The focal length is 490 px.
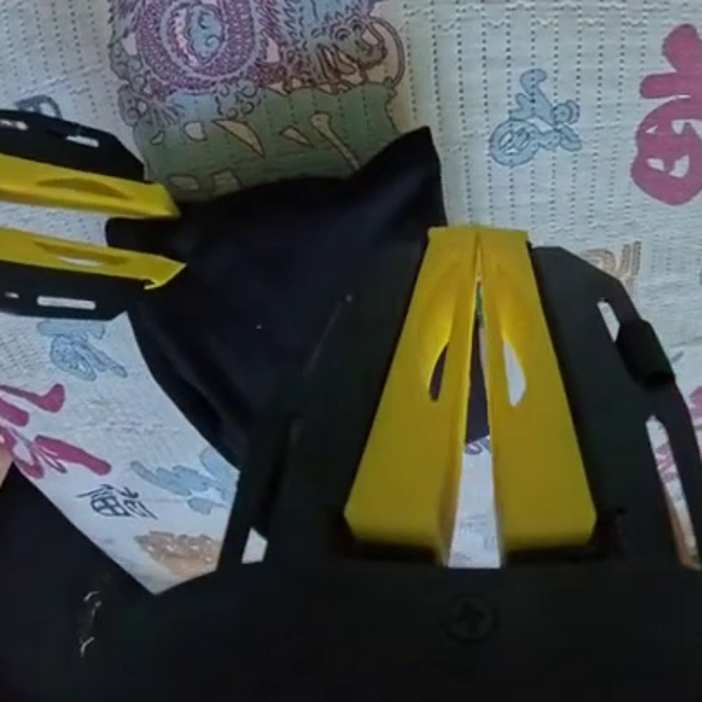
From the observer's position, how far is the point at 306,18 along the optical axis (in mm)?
240

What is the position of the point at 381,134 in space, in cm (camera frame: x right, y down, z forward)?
(1.5, -13.4, 28.4)

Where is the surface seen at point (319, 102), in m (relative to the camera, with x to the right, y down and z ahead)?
(-0.025, -0.148, 0.274)

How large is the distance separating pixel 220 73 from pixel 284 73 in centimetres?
4.1

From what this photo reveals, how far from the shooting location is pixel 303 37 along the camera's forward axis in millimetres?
248

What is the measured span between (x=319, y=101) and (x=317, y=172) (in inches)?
1.86

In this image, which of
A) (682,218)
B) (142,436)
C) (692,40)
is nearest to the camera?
(692,40)

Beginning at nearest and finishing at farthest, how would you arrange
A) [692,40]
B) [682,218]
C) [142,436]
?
[692,40] < [682,218] < [142,436]

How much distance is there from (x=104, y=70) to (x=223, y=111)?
0.087 meters

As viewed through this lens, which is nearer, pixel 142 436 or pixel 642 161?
pixel 642 161

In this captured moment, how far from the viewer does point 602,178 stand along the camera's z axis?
293 millimetres

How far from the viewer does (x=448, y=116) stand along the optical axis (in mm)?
273

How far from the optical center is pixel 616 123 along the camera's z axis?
0.263m

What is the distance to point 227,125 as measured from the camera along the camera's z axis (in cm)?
28.8

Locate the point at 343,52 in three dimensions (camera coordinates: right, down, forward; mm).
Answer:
(-12, -171, 252)

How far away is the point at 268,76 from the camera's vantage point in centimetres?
26.6

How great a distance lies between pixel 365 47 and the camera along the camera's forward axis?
0.818 feet

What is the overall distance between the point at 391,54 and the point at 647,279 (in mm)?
274

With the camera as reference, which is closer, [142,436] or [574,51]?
[574,51]

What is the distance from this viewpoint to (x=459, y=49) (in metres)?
0.244

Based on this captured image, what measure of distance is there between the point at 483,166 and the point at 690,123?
0.158 m

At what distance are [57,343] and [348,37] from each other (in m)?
0.378
